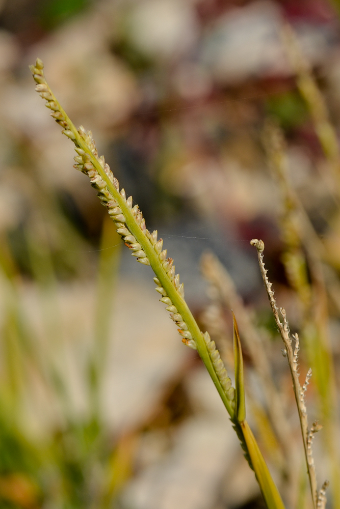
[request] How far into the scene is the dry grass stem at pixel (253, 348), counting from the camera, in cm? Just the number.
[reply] 17.1
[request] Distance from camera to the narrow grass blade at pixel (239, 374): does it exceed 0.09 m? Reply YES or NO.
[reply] YES
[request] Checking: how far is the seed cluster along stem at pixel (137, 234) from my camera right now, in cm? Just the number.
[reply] 11.4
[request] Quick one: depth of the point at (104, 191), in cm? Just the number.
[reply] 11.0
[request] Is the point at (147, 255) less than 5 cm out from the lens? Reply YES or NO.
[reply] NO
